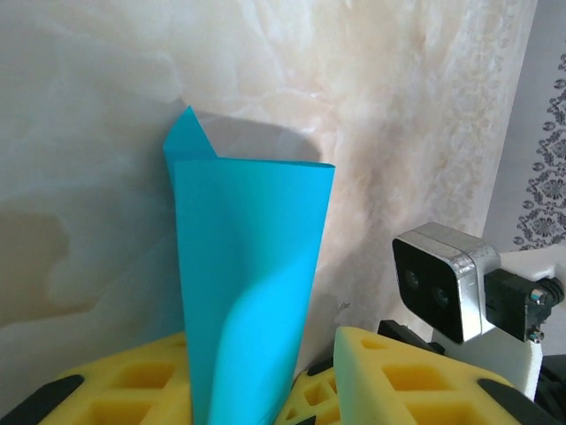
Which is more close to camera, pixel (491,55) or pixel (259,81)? pixel (259,81)
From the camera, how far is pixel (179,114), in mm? 88
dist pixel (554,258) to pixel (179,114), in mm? 148
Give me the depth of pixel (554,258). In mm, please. 135
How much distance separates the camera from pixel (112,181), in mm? 79
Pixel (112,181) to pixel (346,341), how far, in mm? 66
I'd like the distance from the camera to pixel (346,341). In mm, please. 84
